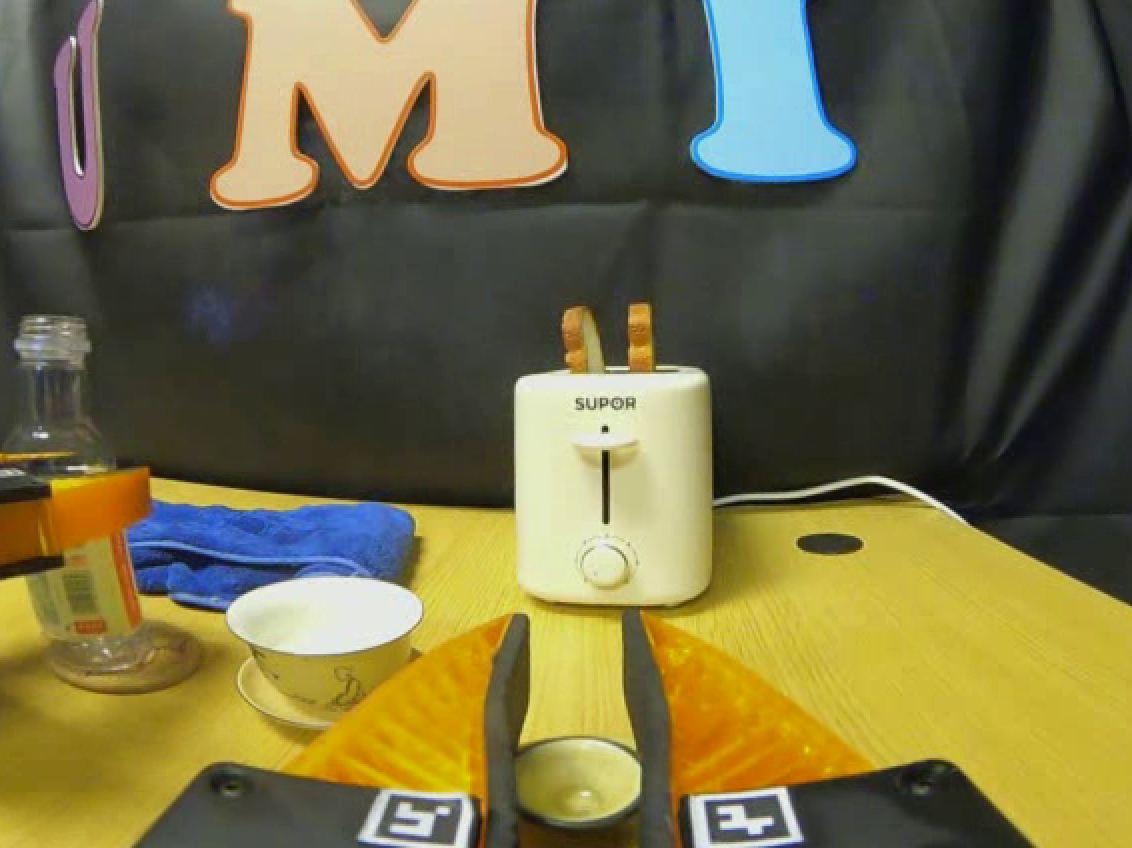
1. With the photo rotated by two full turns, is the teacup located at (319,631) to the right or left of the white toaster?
Left
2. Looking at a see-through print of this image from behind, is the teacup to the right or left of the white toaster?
Right
